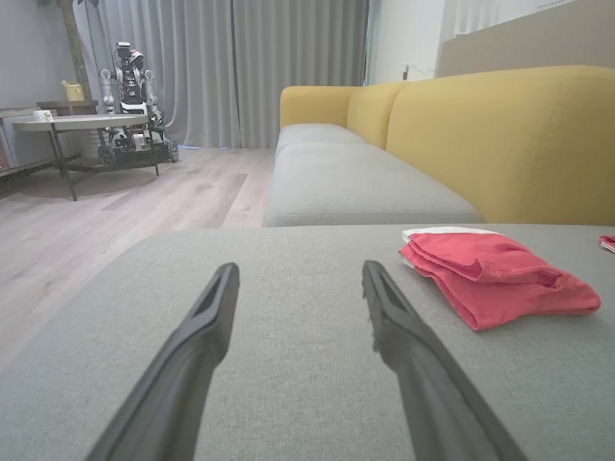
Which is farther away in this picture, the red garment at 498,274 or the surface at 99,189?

surface at 99,189

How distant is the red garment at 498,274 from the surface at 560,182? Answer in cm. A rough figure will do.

59

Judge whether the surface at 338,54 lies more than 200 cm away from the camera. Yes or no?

yes

